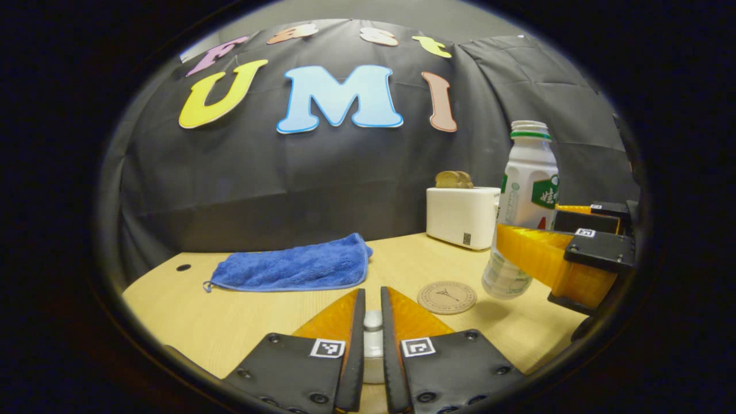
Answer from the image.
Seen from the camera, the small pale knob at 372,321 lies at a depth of 8.7 centimetres.
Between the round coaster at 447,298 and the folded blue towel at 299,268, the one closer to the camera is the round coaster.
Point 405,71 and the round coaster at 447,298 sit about 79.3 centimetres from each other.
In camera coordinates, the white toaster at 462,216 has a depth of 42.7 centimetres.
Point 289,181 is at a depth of 48.8 centimetres.
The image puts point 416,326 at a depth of 7.8 centimetres.
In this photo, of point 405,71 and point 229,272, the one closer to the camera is point 229,272.
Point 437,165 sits 59.0 centimetres from the camera.
